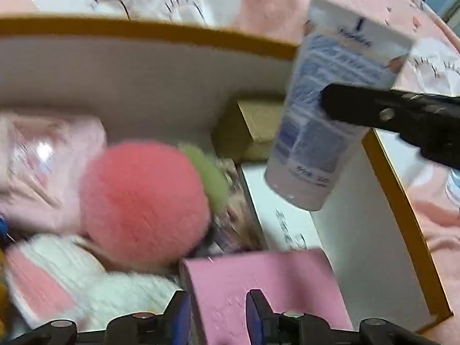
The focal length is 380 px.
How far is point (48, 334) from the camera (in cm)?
8.5
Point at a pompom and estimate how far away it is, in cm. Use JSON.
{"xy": [143, 198], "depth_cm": 19.9}
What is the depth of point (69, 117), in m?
0.243
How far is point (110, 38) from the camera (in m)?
0.205
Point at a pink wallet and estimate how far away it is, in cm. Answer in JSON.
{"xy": [293, 279], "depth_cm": 23.9}
